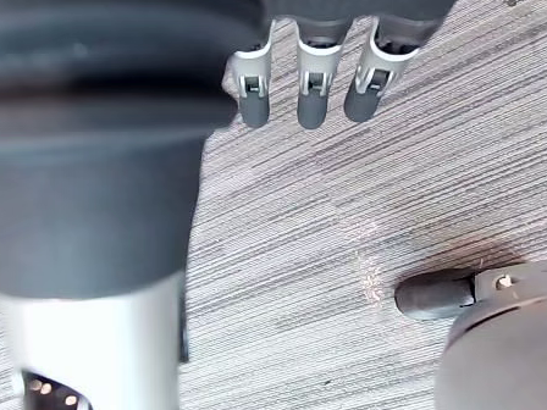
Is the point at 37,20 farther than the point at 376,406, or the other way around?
the point at 376,406

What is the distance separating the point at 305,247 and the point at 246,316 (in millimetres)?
166

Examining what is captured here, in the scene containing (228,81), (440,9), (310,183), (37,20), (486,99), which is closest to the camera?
(37,20)

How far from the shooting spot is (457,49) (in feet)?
1.892

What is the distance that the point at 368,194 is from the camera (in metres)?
0.604

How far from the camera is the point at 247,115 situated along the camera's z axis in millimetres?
165

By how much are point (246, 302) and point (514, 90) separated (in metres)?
0.534

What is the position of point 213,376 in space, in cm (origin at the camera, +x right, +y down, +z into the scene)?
(-10.9, 30.9, 66.0)

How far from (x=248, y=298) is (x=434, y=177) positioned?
14.48 inches

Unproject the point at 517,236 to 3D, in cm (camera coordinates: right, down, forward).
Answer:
(34.0, 4.3, 53.0)

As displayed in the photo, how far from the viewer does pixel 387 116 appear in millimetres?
604

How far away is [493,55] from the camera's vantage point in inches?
21.96

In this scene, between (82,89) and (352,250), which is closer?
(82,89)

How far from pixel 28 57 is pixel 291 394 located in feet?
2.187

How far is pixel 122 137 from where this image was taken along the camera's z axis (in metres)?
0.043

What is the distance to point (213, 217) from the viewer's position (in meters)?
0.707

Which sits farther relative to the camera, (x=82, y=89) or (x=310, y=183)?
(x=310, y=183)

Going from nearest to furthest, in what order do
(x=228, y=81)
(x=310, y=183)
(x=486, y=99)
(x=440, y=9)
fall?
(x=440, y=9), (x=228, y=81), (x=486, y=99), (x=310, y=183)

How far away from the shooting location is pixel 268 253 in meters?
0.660

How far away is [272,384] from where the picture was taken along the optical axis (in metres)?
0.626

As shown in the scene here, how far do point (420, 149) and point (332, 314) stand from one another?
0.298m

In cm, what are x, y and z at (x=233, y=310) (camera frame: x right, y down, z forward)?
(-7.3, 19.1, 66.6)

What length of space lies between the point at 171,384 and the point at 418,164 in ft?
1.893
